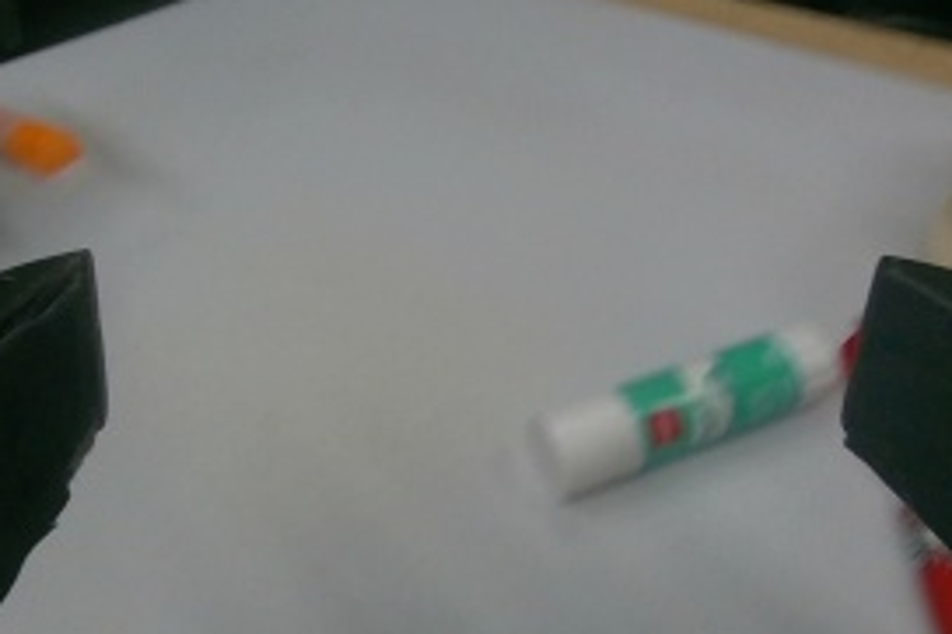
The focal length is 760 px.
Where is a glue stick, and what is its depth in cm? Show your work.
Location: (687, 404)
Endpoints: (674, 367), (704, 445)
Size in the image = sqrt((704 - 674)^2 + (445 - 367)^2) = 84 px
True size: about 2.5 cm
Distance from the camera = focal length * true size / size in the image = 760 * 2.5 / 84 = 22.6 cm
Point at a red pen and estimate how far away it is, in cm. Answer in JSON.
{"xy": [950, 590], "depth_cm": 19.2}
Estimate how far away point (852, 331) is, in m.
0.270
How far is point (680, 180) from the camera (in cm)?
35.3
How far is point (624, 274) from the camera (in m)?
0.306
